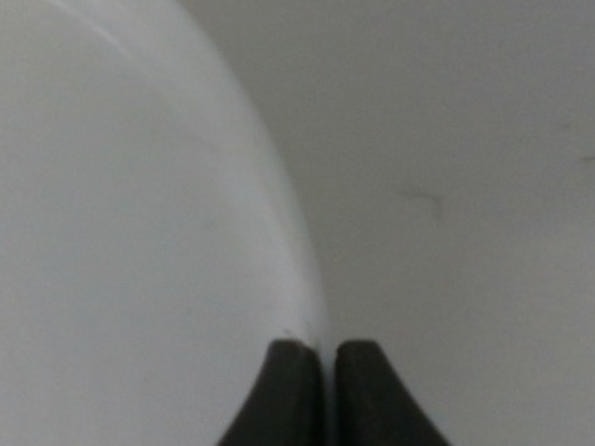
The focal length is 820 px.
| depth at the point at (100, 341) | 14.6 centimeters |
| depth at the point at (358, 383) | 10.4 centimeters |
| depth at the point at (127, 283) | 14.5 centimeters |
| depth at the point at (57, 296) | 14.5 centimeters |
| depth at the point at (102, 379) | 14.6 centimeters |
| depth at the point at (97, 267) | 14.5 centimeters |
